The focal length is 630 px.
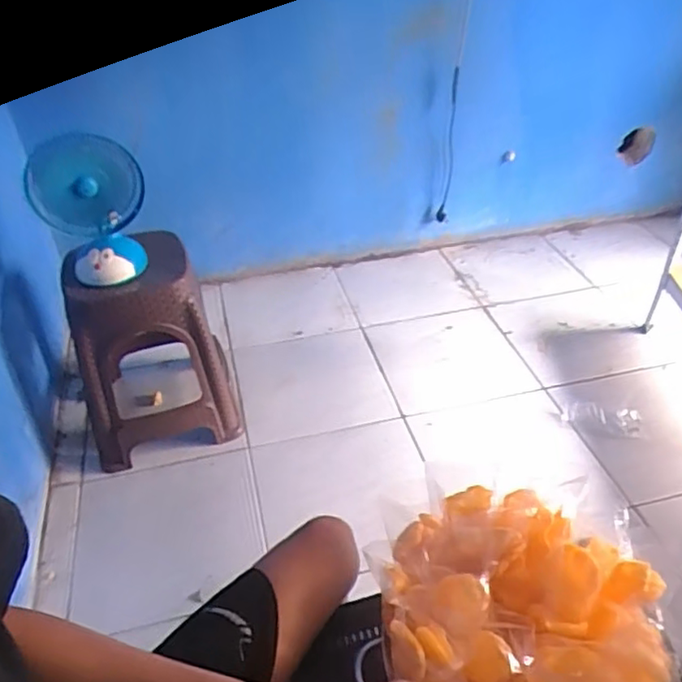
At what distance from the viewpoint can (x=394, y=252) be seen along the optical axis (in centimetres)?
232.2

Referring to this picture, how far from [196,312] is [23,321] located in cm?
53.2

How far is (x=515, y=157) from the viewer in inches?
93.90

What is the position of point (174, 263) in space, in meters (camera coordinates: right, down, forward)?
(-0.369, -0.171, 1.386)

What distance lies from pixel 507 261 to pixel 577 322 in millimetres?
424

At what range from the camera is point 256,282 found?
7.148 feet

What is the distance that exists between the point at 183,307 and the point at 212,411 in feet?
1.050

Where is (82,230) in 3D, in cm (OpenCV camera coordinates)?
(-55.8, -23.9, 135.3)

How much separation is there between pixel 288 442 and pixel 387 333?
53.8cm

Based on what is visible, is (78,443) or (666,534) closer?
(666,534)

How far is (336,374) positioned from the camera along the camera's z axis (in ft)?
6.389

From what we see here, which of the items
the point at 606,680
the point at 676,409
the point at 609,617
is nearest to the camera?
the point at 606,680

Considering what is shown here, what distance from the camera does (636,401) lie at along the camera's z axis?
1944 mm

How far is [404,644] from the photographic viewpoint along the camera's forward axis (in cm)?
59.7

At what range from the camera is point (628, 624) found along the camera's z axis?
2.008 feet

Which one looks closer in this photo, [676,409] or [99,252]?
[99,252]

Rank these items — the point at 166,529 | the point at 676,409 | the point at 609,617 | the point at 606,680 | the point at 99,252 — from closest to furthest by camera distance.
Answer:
1. the point at 606,680
2. the point at 609,617
3. the point at 99,252
4. the point at 166,529
5. the point at 676,409

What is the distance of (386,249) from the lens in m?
2.328

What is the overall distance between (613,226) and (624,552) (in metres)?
2.091

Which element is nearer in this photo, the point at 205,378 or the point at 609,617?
the point at 609,617

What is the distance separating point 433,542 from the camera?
0.695 metres

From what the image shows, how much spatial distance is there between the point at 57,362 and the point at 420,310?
3.990 feet

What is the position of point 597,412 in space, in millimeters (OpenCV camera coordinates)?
(677, 189, 1651)
